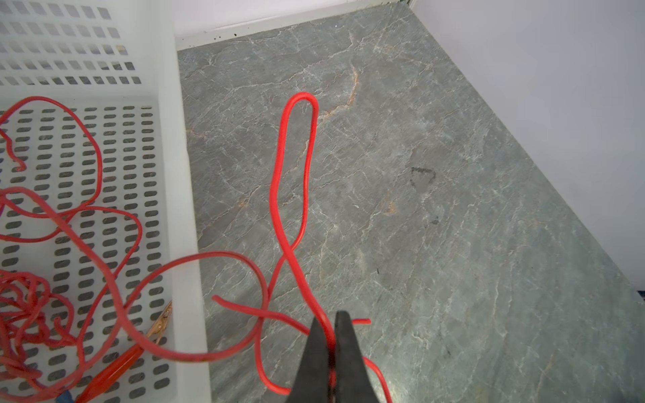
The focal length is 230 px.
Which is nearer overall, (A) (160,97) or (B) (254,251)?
(A) (160,97)

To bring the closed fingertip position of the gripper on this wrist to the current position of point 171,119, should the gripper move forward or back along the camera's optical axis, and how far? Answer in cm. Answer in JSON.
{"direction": "forward", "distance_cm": 5.2}

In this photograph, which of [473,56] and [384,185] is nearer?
[384,185]

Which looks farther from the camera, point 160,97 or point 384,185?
point 384,185

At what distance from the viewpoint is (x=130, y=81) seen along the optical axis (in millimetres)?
233

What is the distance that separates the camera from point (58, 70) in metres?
0.209

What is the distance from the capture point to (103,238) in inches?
7.76

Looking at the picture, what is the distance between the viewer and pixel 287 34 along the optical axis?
1.128 feet

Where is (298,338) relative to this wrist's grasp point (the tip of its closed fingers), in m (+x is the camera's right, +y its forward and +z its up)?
(-0.026, 0.124, -0.075)

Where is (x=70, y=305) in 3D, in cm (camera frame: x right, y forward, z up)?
(-20.0, 17.6, -7.8)

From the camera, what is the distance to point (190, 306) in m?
0.117

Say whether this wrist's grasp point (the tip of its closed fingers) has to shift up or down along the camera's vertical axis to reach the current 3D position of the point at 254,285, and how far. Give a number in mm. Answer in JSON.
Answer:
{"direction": "down", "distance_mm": 29}

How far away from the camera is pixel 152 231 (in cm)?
20.9

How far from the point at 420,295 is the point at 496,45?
0.457m

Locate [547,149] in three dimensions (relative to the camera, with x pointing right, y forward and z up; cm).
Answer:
(41.9, 42.9, 8.6)

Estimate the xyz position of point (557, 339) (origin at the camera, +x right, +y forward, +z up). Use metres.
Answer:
(0.304, 0.297, -0.174)

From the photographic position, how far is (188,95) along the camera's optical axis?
0.882ft

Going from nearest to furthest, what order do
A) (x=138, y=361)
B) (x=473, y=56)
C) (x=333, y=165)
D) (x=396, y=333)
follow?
(x=138, y=361) < (x=396, y=333) < (x=333, y=165) < (x=473, y=56)

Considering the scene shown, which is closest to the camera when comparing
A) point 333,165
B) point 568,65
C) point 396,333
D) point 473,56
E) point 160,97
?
point 160,97

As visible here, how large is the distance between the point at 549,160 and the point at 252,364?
22.95 inches

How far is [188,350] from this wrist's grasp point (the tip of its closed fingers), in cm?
7.3

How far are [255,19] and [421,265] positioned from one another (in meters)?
0.409

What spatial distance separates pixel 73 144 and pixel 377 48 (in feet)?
1.374

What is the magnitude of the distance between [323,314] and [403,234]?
0.717 feet

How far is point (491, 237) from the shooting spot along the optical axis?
1.059ft

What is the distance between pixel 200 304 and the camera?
0.119m

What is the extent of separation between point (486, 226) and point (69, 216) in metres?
0.470
